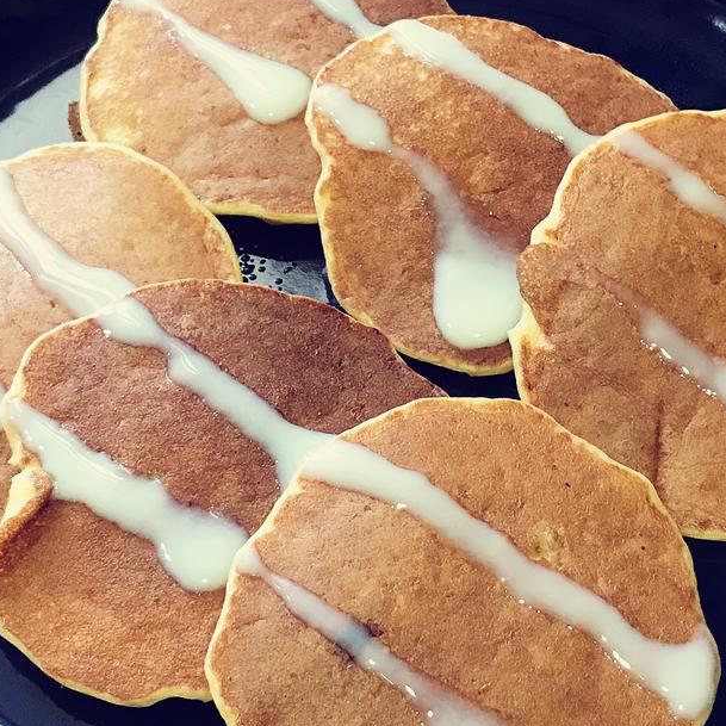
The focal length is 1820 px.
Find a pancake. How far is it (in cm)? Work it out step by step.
Pixel: (460, 641)
Edges: (217, 703), (693, 584)
Size in pixels = √((693 − 217)² + (703 − 584)²) = 491 px
Real size ≈ 9.3 cm
Depth = focal length × real size ÷ size in pixels = 1820 × 9.3 ÷ 491 = 34.5 cm
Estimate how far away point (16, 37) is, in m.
0.440
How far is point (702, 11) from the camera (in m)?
0.443
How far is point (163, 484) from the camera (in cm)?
35.9
